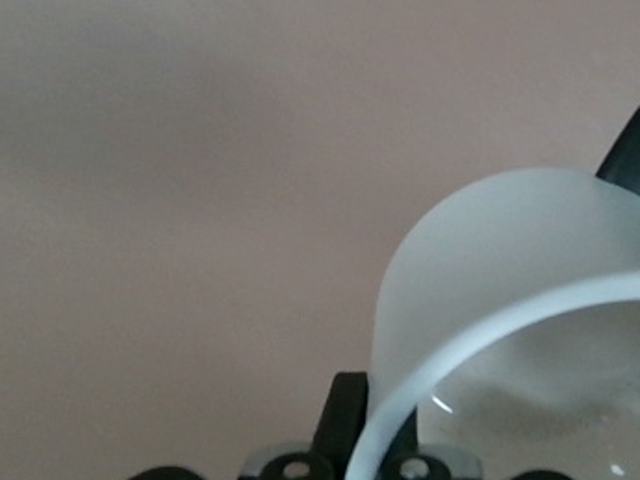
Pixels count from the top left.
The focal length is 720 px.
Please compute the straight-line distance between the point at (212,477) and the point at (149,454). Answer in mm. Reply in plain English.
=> It's about 39 mm.
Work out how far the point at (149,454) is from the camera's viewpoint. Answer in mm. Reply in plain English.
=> The depth is 443 mm.
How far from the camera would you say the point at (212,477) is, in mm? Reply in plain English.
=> Looks like 448 mm.
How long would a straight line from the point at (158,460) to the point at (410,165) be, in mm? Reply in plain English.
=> Best guess: 224 mm.
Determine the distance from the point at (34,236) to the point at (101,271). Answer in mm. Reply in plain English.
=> Close to 39 mm.
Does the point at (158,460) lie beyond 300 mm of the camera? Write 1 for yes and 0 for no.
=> 1
